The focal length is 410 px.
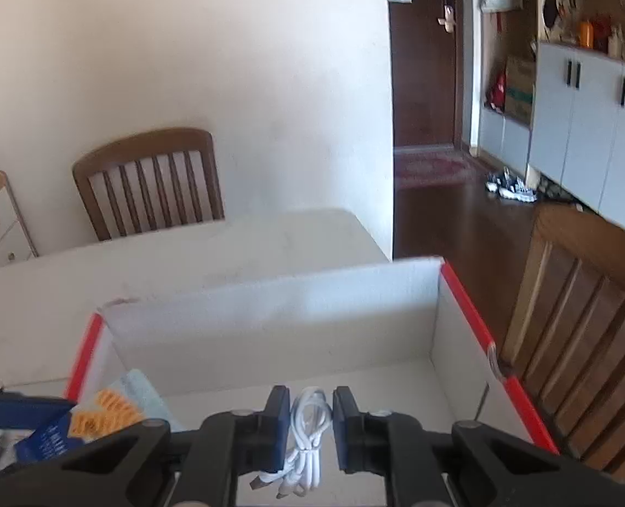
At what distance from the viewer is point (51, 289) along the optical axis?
51.9cm

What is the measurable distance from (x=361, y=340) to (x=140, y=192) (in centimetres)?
108.6

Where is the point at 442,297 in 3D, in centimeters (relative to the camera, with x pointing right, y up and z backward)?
(10.2, -3.3, -30.8)

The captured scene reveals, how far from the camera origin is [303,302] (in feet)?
1.020

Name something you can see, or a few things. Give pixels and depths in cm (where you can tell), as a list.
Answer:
- packet [102,413]: 16.3 cm
- coiled white USB cable [306,432]

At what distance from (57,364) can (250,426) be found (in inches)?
16.31

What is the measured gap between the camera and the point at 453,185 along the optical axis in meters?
2.481

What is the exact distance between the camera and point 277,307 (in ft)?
1.018

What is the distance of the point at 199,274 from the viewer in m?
0.513

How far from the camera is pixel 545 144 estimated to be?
2.052 m

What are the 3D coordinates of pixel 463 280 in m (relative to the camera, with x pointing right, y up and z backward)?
(0.652, -0.105, -1.683)

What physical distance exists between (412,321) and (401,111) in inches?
109.98

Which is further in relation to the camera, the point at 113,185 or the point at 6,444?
the point at 113,185

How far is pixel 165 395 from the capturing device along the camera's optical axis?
34.3 cm

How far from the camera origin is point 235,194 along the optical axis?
1.293 metres

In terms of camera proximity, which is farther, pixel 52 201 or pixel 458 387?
pixel 52 201

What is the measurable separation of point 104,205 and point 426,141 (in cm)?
246.8

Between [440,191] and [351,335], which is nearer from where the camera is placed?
[351,335]
